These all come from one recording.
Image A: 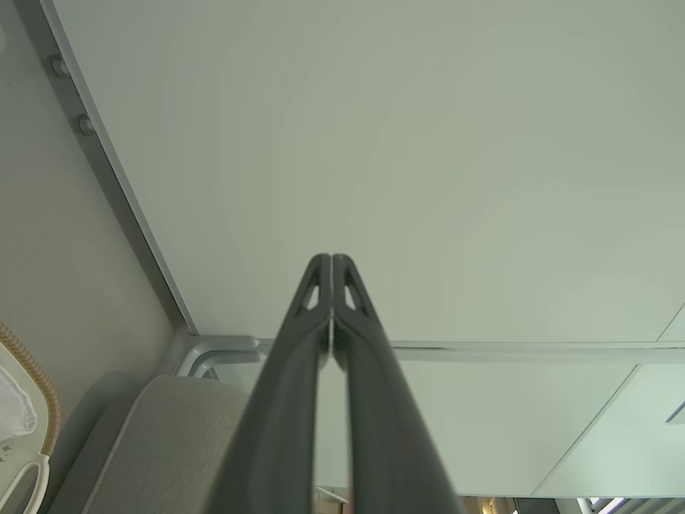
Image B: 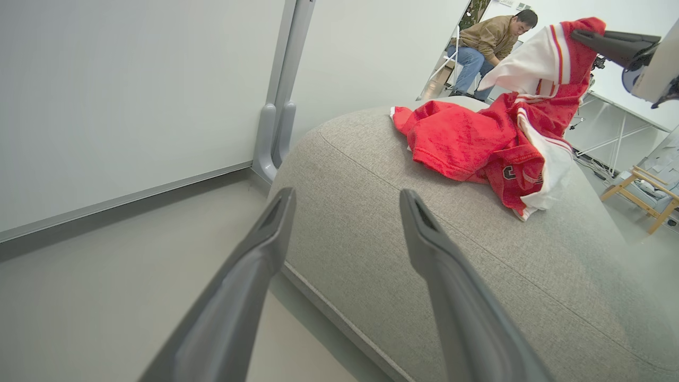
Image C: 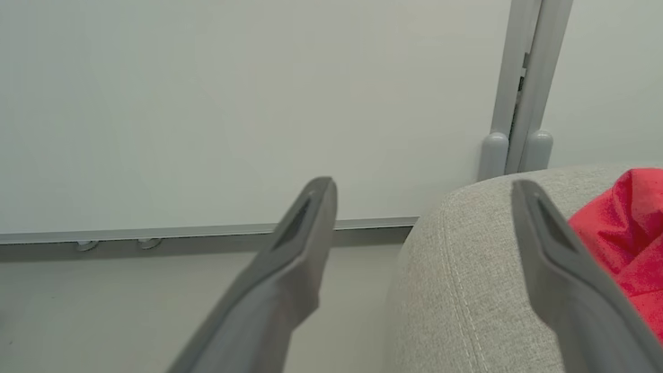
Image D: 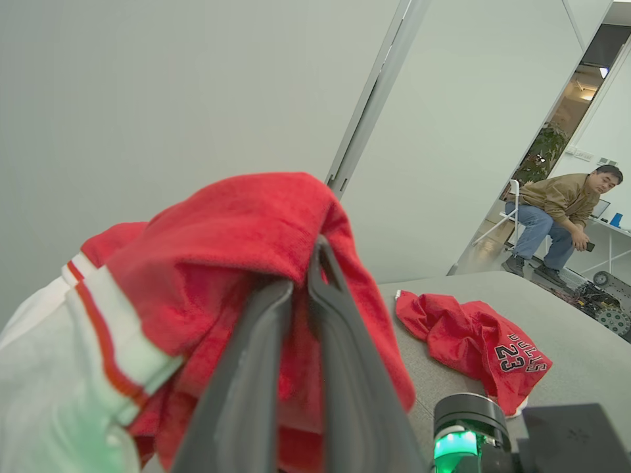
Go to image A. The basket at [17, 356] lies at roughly 34 centimeters from the camera.
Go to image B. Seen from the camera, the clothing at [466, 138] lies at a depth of 32 centimeters.
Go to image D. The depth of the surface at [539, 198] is 292 centimeters.
